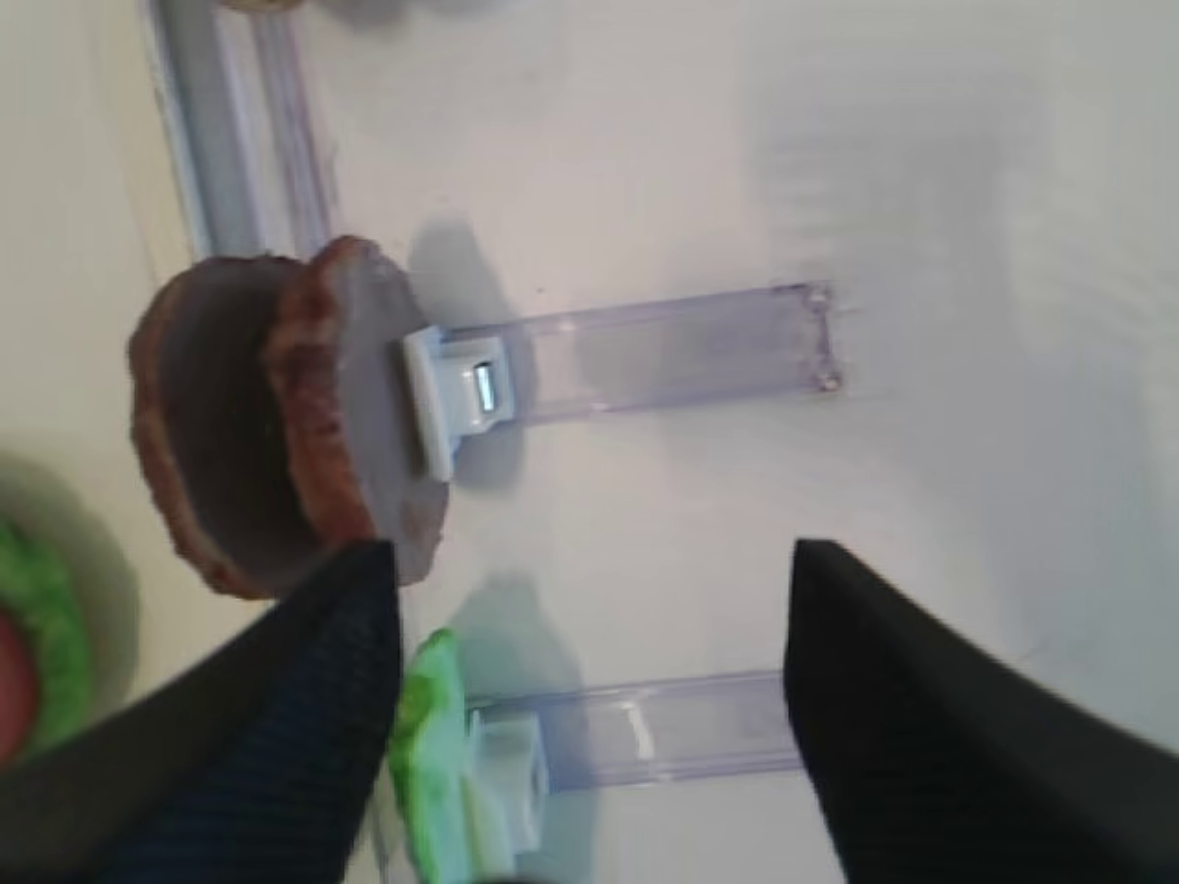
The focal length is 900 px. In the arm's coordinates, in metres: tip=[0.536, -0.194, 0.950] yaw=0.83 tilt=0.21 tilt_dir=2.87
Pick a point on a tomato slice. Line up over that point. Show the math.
Tomato slice: at (19, 671)
Where the gripper would land: (638, 394)
Error right in the image ≈ -0.187 m
Error up in the image ≈ -0.086 m
Image right, in the arm's axes = (cos(yaw), sin(yaw)) = (cos(0.83), sin(0.83)) = (0.675, 0.738)
Image up, in the arm's axes = (-sin(yaw), cos(yaw)) = (-0.738, 0.675)
Move = error right × image right + error up × image up = -0.187 × (0.675, 0.738) + (-0.086) × (-0.738, 0.675) = (-0.063, -0.196) m
New position = tip + move = (0.536, -0.194) + (-0.063, -0.196) = (0.473, -0.390) m
Distance to move = √((-0.063)² + (-0.196)²) = 0.206 m
Lined up already (within 0.02 m)? 0.206 ≥ 0.02, so no
